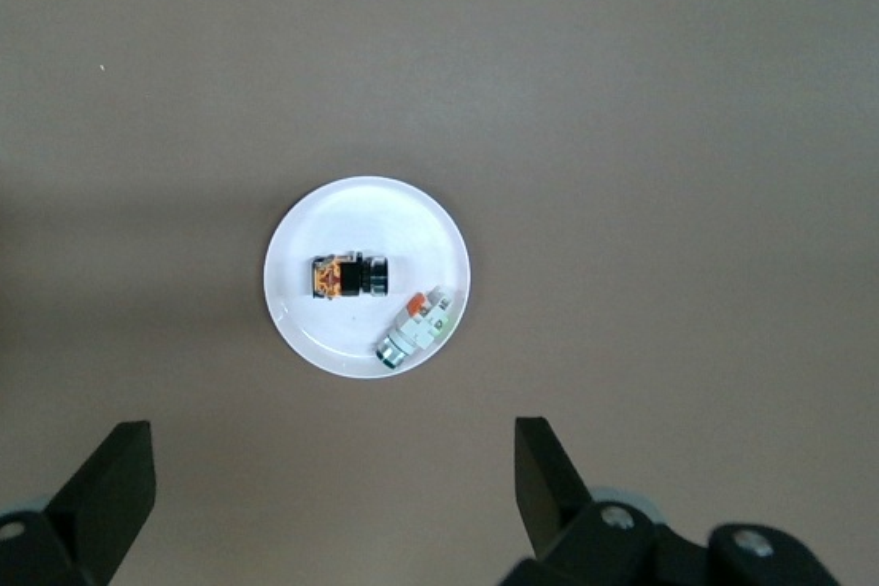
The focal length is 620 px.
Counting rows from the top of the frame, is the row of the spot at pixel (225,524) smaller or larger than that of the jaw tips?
The row number is larger for the spot at pixel (225,524).
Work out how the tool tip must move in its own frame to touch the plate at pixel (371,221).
Head 0.5 inches to the right, 0.0 inches up and 15.7 inches forward.
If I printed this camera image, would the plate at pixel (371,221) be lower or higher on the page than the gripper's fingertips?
In the camera image, the plate at pixel (371,221) appears higher than the gripper's fingertips.
